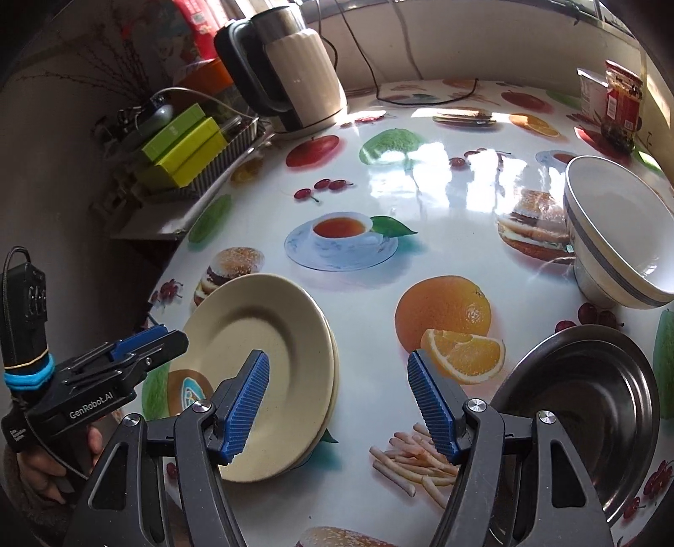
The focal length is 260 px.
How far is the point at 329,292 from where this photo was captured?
7.87 inches

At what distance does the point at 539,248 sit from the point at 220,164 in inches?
19.88

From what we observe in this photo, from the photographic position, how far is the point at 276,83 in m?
0.29

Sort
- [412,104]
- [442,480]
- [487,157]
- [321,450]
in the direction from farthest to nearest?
1. [412,104]
2. [487,157]
3. [321,450]
4. [442,480]

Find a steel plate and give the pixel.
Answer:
(590, 404)

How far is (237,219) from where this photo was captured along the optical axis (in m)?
0.31

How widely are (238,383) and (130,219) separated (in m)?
0.87

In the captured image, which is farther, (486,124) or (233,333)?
(486,124)

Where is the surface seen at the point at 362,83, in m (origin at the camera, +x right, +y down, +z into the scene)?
(0.058, -0.463, 0.459)

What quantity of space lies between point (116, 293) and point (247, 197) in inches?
35.16

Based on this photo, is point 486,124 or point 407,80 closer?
point 486,124

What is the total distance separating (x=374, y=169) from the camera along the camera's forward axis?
0.26 m

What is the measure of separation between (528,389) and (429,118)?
348 mm

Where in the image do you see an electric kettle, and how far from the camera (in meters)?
(291, 71), 0.280 meters

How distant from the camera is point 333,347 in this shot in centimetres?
14.3

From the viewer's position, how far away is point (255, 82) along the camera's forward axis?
250mm

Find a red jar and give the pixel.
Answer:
(623, 100)

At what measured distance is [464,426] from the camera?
0.07 m

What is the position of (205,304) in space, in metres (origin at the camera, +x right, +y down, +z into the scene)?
(-0.109, 0.016, 0.197)

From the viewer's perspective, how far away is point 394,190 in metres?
0.23
